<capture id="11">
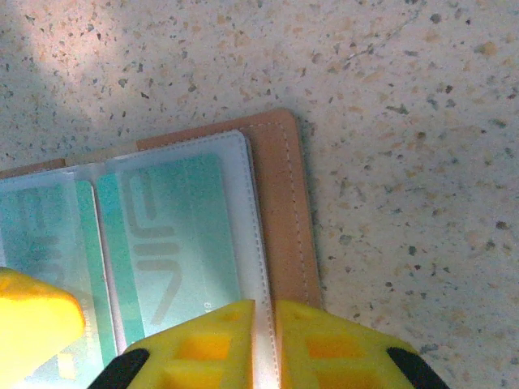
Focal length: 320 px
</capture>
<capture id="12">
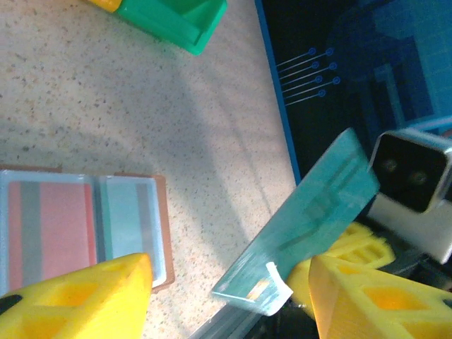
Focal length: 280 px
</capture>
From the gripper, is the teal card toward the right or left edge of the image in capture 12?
Right
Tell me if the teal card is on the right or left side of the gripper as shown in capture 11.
Left
